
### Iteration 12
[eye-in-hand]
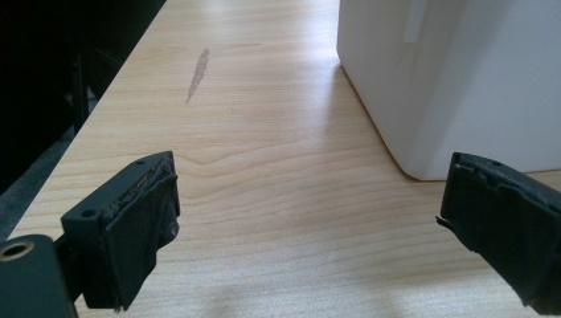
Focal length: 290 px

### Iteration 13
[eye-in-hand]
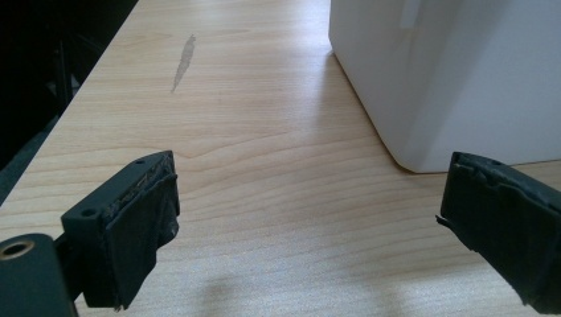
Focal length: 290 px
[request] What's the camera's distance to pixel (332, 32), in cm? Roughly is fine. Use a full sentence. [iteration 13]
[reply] From the lens, pixel (332, 32) is about 24 centimeters away.
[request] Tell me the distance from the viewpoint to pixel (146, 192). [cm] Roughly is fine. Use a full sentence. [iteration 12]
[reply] Pixel (146, 192) has a depth from the camera of 7 centimeters.
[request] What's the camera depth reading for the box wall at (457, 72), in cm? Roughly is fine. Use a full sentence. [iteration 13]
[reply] From where the picture was taken, the box wall at (457, 72) is about 11 centimeters away.
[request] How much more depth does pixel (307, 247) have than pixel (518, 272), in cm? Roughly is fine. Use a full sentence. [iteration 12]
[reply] Relative to pixel (518, 272), pixel (307, 247) is further back by 6 centimeters.
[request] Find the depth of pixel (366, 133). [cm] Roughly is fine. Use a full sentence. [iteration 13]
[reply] From where the picture was taken, pixel (366, 133) is about 18 centimeters away.
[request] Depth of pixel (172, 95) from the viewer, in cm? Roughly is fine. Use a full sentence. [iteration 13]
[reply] The distance from the camera to pixel (172, 95) is 21 centimeters.
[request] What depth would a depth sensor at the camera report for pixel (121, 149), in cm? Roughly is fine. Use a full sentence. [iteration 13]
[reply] In camera coordinates, pixel (121, 149) has a depth of 17 centimeters.
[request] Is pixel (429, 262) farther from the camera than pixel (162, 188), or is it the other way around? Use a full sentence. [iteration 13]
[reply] Of the two, pixel (429, 262) and pixel (162, 188), the farther is pixel (429, 262).
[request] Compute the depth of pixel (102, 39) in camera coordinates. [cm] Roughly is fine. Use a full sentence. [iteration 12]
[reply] The camera sees pixel (102, 39) at a depth of 107 centimeters.
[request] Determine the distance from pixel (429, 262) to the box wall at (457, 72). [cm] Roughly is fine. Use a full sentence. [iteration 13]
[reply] Measured point to point, pixel (429, 262) and the box wall at (457, 72) are 8 centimeters apart.
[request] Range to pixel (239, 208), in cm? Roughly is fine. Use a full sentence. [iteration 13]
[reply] In camera coordinates, pixel (239, 208) has a depth of 14 centimeters.
